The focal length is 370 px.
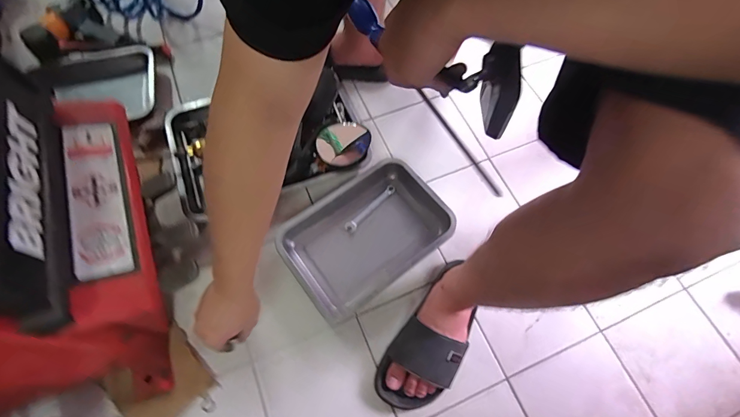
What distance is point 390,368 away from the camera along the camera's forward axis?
1.990 ft

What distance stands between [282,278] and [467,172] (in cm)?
44.7

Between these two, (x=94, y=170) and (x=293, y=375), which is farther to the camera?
(x=293, y=375)

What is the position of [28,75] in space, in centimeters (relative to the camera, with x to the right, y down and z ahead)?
(-77.4, -30.0, 83.0)

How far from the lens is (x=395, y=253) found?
0.71m

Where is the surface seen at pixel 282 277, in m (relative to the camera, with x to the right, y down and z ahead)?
(-0.166, 0.132, 0.698)

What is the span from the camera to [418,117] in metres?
0.86

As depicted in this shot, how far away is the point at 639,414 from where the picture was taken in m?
0.61

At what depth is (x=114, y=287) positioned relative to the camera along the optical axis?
44.7cm

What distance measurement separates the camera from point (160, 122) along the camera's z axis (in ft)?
2.66

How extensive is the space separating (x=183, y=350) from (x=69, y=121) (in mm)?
401

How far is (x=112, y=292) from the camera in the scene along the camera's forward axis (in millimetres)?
444

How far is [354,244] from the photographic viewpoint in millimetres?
732

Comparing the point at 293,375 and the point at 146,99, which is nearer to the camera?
the point at 293,375

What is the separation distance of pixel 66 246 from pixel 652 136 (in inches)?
23.25

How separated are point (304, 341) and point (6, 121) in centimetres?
51.8

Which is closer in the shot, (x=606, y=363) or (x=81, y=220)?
(x=81, y=220)

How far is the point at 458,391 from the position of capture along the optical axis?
623 mm

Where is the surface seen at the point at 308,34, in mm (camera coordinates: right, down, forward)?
(-51, -144, 303)

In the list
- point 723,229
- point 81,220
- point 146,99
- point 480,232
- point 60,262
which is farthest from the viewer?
point 146,99

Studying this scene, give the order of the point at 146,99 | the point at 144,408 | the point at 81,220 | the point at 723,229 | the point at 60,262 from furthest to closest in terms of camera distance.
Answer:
the point at 146,99, the point at 144,408, the point at 81,220, the point at 60,262, the point at 723,229

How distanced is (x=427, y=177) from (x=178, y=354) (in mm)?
580

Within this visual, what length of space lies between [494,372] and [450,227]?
26.4 centimetres
